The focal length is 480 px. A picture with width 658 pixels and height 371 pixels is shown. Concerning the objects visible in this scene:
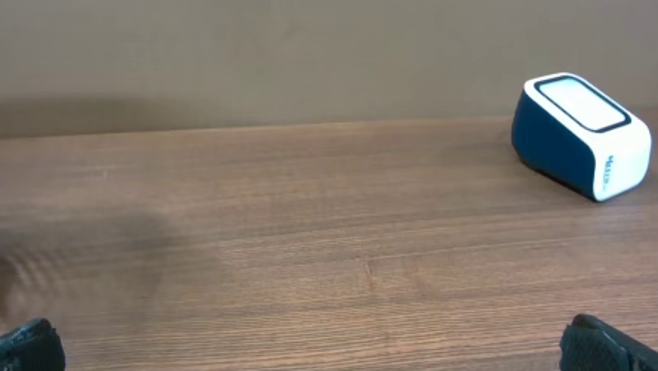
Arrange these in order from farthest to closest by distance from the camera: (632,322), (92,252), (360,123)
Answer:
(360,123)
(92,252)
(632,322)

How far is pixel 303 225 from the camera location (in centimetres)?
43.8

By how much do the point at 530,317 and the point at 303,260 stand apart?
17.3cm

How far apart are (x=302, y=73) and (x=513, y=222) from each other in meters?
0.318

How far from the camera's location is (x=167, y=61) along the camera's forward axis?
0.585m

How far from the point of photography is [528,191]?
1.598 feet

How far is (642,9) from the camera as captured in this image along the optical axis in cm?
61.3

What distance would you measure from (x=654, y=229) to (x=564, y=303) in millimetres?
150

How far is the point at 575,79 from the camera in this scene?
517 mm

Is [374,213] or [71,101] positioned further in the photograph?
[71,101]

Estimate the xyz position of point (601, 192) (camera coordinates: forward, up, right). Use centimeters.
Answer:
(46.4, -0.7, 25.9)

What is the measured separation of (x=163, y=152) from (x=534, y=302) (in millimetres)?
421

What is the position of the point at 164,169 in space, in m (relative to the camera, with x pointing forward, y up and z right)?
(0.526, 0.018, -0.182)

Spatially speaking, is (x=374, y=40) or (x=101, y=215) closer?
(x=101, y=215)

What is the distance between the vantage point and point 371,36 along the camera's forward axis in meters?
0.596

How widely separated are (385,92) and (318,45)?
10.9 cm

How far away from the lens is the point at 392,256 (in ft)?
1.310

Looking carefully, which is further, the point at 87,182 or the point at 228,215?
the point at 87,182

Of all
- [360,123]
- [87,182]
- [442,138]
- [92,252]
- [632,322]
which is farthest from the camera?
[360,123]

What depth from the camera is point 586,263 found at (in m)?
0.392

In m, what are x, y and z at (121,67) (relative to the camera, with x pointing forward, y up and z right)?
(0.582, 0.147, -0.257)

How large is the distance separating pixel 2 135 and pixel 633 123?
0.740m

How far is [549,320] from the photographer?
34.0cm
